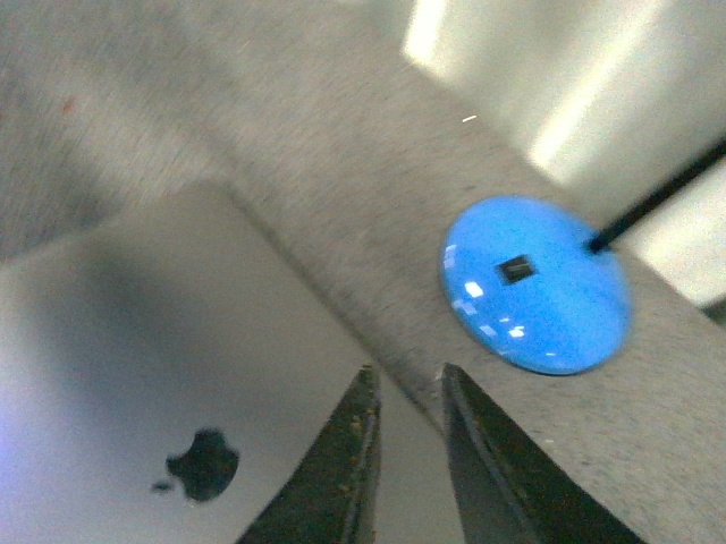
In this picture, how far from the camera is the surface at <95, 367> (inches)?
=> 8.7 inches
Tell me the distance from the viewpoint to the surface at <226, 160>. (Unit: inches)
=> 12.3 inches
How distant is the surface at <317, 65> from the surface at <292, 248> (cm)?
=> 19.4 centimeters
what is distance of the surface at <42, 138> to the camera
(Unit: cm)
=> 29.3 centimeters
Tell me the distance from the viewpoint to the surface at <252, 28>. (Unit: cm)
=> 39.4 centimeters
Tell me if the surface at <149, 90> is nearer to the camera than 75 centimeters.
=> yes
